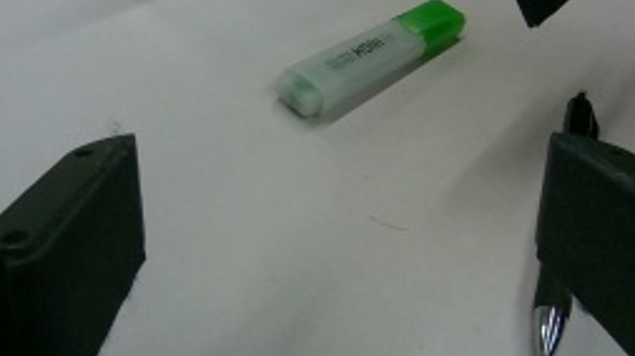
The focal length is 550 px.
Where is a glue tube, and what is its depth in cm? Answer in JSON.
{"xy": [327, 81], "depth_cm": 22.6}
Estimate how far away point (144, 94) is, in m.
0.221
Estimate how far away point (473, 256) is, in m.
0.194
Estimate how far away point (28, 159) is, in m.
0.188
